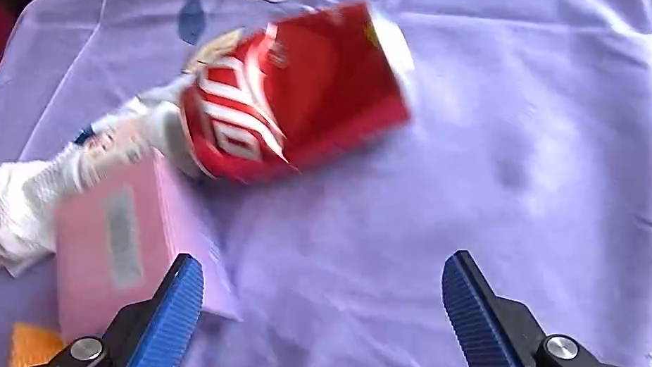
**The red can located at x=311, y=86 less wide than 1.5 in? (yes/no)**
no

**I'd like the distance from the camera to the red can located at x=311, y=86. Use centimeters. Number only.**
19.8

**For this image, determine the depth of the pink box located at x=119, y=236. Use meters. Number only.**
0.184

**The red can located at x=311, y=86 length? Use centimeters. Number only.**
11.1

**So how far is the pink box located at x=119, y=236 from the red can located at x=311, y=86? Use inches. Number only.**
4.5

